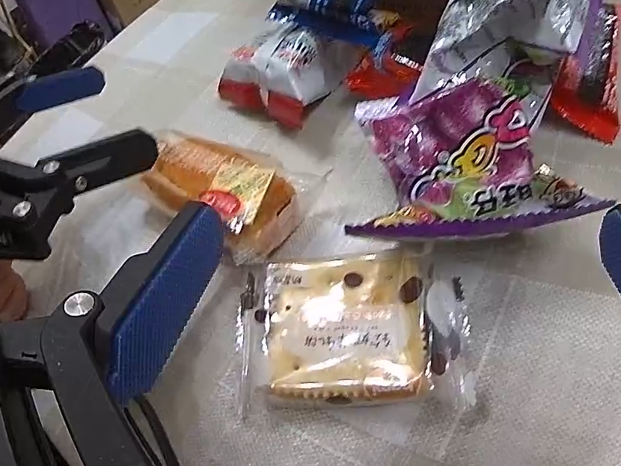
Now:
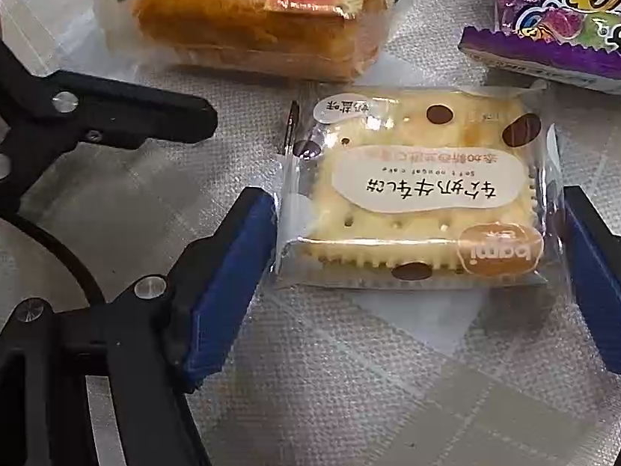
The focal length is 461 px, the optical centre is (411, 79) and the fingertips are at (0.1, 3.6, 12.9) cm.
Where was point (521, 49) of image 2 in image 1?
[394, 231]
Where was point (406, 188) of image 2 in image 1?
[331, 342]
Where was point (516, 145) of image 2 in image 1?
[409, 300]
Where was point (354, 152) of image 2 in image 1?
[294, 316]
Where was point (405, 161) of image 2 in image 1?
[329, 321]
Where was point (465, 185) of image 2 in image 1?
[371, 337]
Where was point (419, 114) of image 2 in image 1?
[338, 281]
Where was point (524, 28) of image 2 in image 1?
[410, 201]
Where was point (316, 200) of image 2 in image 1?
[271, 355]
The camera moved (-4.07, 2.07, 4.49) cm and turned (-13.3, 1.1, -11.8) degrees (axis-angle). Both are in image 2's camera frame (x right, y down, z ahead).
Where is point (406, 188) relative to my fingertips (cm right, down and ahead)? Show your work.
In image 1: (331, 342)
Lens distortion: too large to triangulate
Depth by eye ≈ 11.2 cm
Right of the camera = (x - centre x) × depth / focal length = (406 - 411) × 11.2 / 461 = -0.1 cm
Down from the camera = (y - centre y) × depth / focal length = (188 - 79) × 11.2 / 461 = 2.6 cm
Offset = (right, down, depth) - fingertips = (-0.1, 2.6, 11.2) - (0.1, 3.6, 12.9) = (-0.2, -1.0, -1.7) cm
Between the fingers? maybe
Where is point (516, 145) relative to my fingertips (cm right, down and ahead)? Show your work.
In image 1: (409, 300)
Lens distortion: large, but it has little effect on this depth
With the camera's turn undone = (409, 300) rotated by (13.3, -1.1, 11.8) degrees = (369, 175)
Parallax in x = 369 - 516 = -147 px
Pixels from centre = 369 - 411 = -42 px
Depth = (focal length × move right - pixels from centre × move ahead) / parallax = (461 × (-4.07) - (-42) × 4.49) / (-147) = (-1876.27 - (-188.58)) / (-147) = -1687.69 / (-147) = 11.5 cm
Right of the camera = (x - centre x) × depth / focal length = (516 - 411) × 11.5 / 461 = 2.6 cm
Down from the camera = (y - centre y) × depth / focal length = (145 - 79) × 11.5 / 461 = 1.6 cm
Offset = (right, down, depth) - fingertips = (2.6, 1.6, 11.5) - (0.1, 3.6, 12.9) = (2.5, -2.0, -1.4) cm
Between the fingers? no
